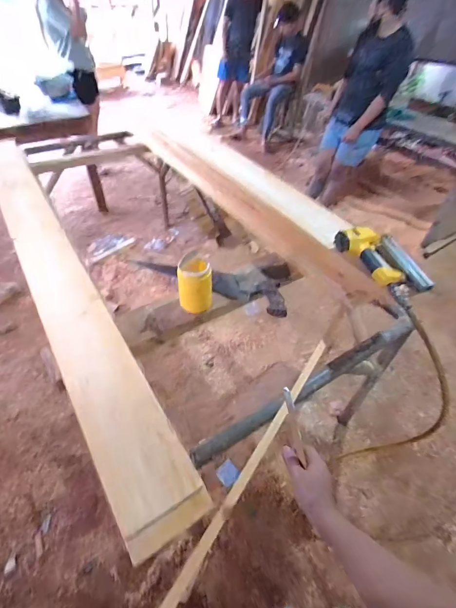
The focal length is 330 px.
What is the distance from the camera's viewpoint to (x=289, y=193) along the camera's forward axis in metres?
1.115

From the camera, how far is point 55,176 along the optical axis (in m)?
2.069

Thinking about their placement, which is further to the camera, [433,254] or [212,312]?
[433,254]

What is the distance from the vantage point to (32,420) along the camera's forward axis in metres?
1.553

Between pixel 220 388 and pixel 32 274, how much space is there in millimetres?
1039

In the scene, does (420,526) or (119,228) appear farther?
(119,228)

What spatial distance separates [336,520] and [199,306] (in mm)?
590

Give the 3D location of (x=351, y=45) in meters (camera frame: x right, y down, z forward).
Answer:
(0.764, -1.600, 2.054)

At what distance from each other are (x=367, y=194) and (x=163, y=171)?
1.596 metres

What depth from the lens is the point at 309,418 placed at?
1.594 m

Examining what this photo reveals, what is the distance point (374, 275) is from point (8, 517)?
157.2 cm

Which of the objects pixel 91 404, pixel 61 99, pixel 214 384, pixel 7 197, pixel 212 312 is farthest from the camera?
pixel 61 99

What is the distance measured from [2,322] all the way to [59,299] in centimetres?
128.7

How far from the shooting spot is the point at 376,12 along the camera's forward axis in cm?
180.1

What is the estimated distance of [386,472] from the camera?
4.404ft

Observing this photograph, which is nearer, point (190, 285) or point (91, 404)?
point (91, 404)

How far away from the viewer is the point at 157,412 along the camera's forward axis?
2.242ft

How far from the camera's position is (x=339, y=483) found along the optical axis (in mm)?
1379

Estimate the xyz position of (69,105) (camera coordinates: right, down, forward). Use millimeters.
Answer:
(-1022, -1279, 2139)

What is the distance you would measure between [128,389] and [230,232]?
180.0 cm

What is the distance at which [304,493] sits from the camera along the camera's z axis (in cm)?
57.9

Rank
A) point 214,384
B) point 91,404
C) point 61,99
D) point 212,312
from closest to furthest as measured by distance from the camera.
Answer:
point 91,404, point 212,312, point 214,384, point 61,99

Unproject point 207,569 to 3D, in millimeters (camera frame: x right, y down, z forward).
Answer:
(-74, 955, 1193)
